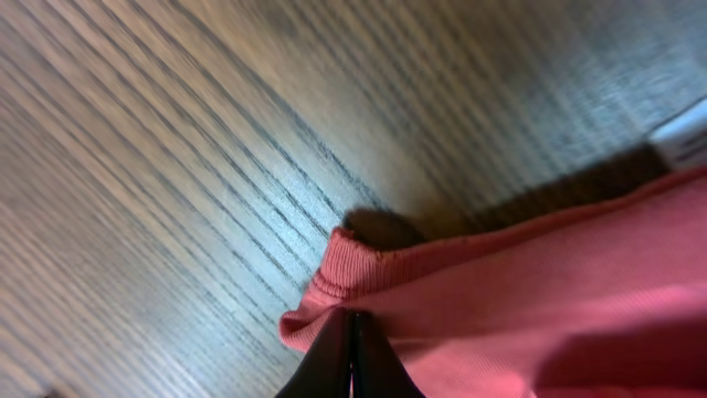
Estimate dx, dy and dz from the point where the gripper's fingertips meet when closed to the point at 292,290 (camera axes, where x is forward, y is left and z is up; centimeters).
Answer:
(1.6, 1.9, 0.6)

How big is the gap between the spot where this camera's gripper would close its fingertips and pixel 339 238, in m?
0.024

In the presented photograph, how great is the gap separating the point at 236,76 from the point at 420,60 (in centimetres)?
4.6

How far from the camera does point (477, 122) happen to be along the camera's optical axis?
82 millimetres

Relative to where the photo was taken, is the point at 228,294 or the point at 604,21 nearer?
the point at 604,21

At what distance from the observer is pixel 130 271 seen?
12.5 cm

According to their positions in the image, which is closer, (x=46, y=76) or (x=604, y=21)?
(x=604, y=21)

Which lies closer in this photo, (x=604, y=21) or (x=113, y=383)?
(x=604, y=21)

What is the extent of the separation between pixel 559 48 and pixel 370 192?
52 millimetres

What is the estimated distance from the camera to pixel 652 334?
8.4 centimetres

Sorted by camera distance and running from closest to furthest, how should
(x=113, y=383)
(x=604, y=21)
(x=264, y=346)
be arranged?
(x=604, y=21), (x=264, y=346), (x=113, y=383)

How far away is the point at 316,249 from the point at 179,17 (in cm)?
7.0

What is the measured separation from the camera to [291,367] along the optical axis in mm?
124

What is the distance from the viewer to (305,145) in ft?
0.307

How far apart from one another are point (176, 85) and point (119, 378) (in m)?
0.129

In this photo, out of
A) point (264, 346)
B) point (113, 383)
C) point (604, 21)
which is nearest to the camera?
point (604, 21)

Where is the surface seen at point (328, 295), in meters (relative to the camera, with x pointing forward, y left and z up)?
(0.101, 0.007, -0.027)

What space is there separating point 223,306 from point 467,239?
8.3 cm

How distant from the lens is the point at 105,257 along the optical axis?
12.5cm

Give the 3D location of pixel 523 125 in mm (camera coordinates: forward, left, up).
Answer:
(80, -38, 17)

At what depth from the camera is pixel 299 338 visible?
0.344 ft

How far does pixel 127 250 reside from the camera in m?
0.122

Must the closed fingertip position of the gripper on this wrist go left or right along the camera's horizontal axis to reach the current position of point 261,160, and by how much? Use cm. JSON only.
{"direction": "left", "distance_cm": 2.5}

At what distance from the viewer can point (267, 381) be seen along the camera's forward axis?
12.9 centimetres

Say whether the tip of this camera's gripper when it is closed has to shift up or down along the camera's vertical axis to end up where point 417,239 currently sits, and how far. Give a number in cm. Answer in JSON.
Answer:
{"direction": "up", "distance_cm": 2.3}

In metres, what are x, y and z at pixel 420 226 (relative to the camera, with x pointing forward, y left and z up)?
(0.094, -0.017, -0.007)

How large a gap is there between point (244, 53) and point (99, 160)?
0.062 meters
